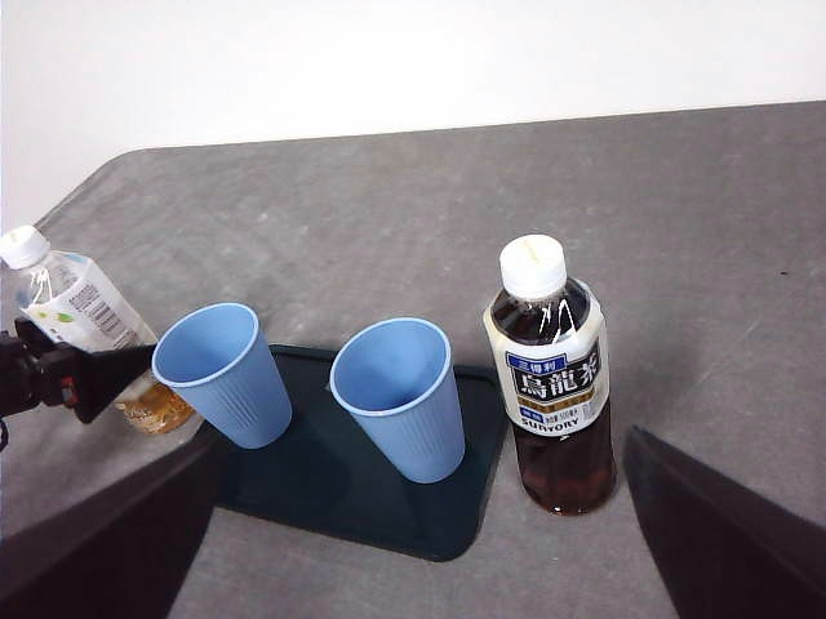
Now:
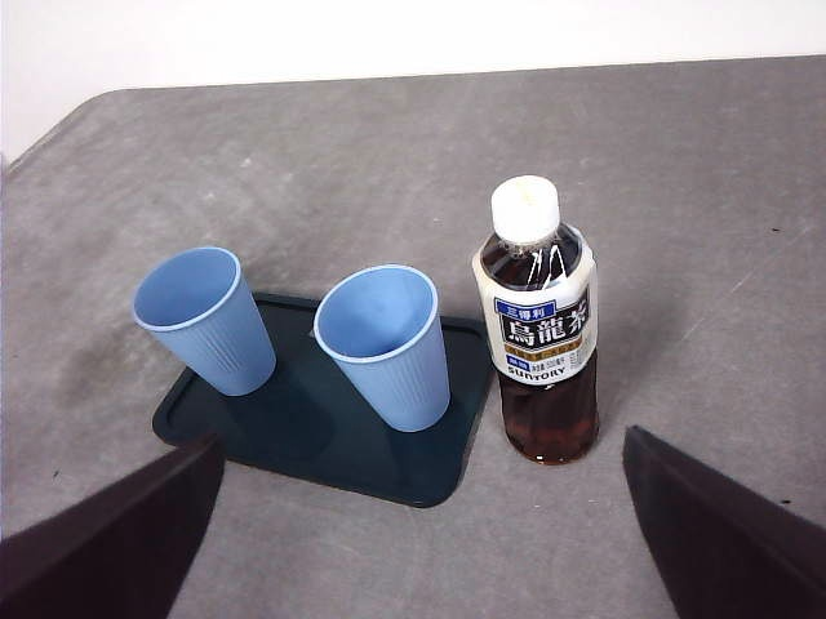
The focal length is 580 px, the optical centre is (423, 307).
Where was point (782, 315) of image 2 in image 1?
[795, 359]
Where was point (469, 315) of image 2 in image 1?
[482, 363]
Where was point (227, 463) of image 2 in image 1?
[245, 516]
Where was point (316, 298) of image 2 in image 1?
[332, 349]
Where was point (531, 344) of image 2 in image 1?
[543, 397]
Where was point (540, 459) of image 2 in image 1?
[557, 510]
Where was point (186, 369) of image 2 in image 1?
[204, 422]
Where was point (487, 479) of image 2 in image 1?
[504, 531]
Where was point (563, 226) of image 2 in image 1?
[570, 281]
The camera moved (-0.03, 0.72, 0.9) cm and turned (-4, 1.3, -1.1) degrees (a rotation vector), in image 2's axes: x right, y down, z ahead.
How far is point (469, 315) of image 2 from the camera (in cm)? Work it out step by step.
Same point in image 1: (482, 363)
Lens distortion: small
Without the rotation = (482, 363) rotated by (4, -1.3, 1.1) degrees = (468, 323)
Parallax in y = 323 − 315 = 8 px, too small to triangulate
Estimated depth ≈ 49.8 cm
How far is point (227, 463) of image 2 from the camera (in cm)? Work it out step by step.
Same point in image 1: (245, 516)
Lens distortion: small
Without the rotation = (245, 516) rotated by (4, -1.3, 1.1) degrees = (231, 469)
Parallax in y = 469 − 463 = 6 px, too small to triangulate
Estimated depth ≈ 44.9 cm
